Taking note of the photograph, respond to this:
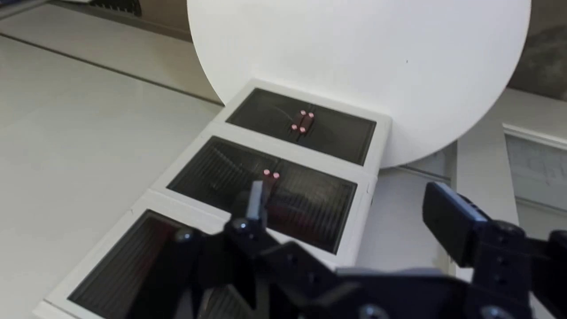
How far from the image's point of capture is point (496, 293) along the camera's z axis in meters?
0.079

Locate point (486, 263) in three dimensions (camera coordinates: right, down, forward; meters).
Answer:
(0.057, 0.029, 0.093)

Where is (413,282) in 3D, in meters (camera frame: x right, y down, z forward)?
(0.038, 0.036, 0.095)

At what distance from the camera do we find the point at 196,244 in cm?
10.8

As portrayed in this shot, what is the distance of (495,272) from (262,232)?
0.072 metres

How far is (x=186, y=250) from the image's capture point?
0.341 feet

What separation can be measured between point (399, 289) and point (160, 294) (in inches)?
2.56

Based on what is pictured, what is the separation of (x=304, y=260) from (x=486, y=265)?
51mm

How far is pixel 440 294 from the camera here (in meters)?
0.089

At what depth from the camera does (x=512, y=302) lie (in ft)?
0.250

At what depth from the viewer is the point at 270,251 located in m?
0.099

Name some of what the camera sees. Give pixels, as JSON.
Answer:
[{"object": "round white bench", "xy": [359, 44]}]

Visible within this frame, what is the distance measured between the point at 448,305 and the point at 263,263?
0.050 meters

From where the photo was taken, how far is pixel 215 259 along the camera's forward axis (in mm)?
112

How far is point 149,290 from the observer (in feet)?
0.290
